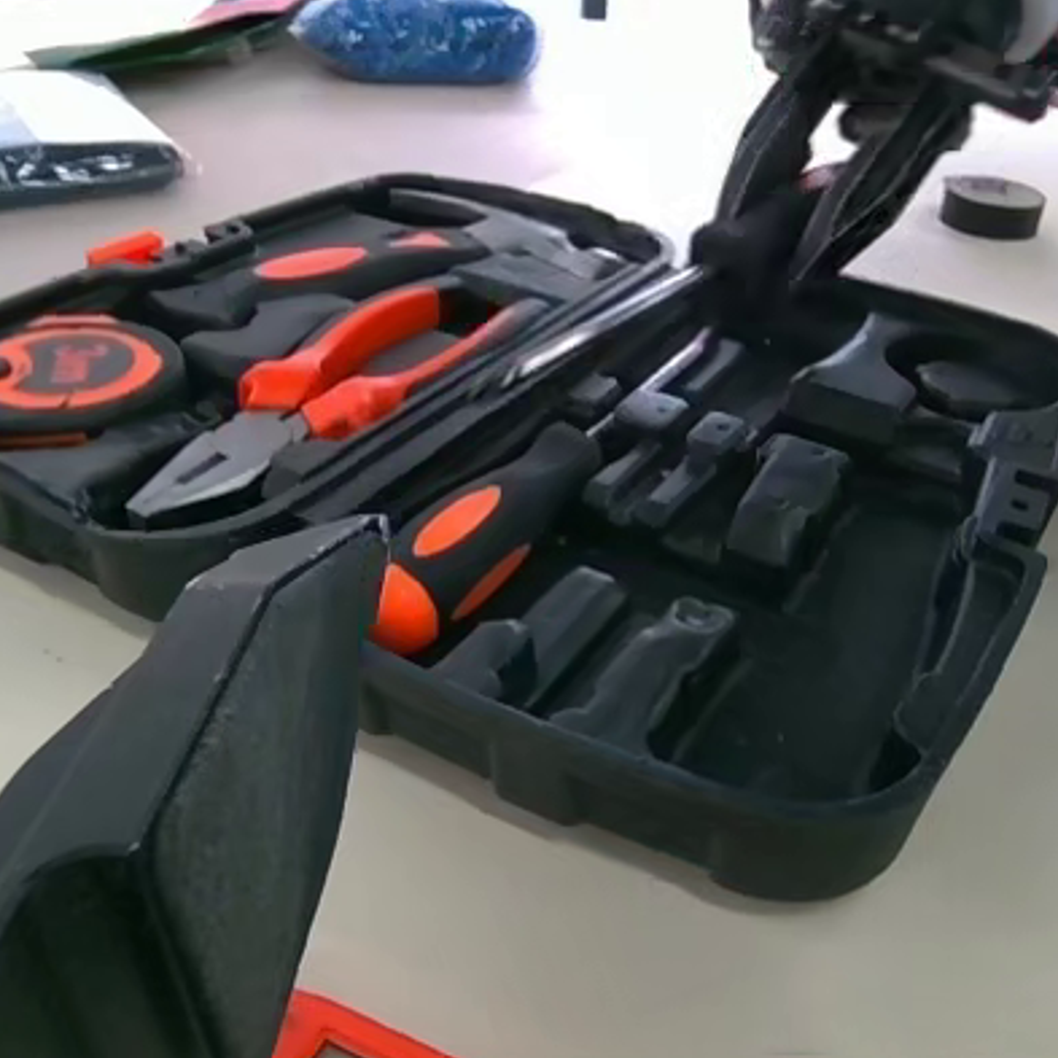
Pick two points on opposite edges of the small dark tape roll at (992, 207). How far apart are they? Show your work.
Actual span ≈ 4.8 cm
Edge pixels: (943, 199), (1041, 215)
Span in the image = √((1041 - 943)² + (215 - 199)²) = 99 px
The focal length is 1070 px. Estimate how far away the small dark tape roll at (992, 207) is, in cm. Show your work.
Distance from the camera = focal length · actual span / span in the image = 1070 · 4.8 / 99 = 51.9 cm
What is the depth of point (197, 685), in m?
0.07
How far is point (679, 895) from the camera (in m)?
0.19
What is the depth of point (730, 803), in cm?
17.6
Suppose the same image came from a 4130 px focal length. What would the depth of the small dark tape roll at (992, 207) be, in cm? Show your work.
Distance from the camera = focal length · actual span / span in the image = 4130 · 4.8 / 99 = 200.2 cm
